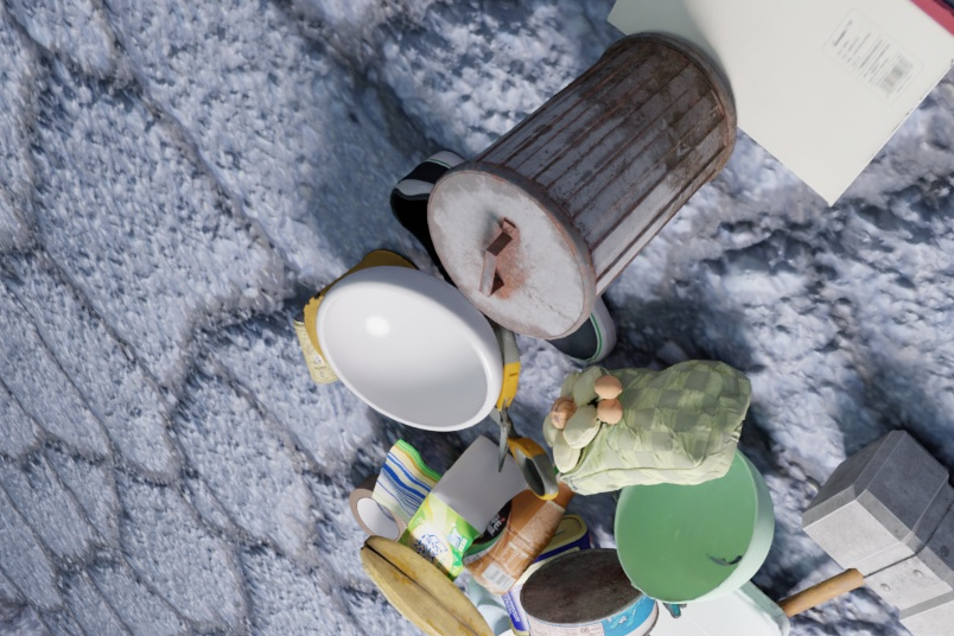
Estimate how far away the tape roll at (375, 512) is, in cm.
134.5
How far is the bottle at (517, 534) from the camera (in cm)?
106.9
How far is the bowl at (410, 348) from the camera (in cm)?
97.4
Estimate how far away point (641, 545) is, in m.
1.014
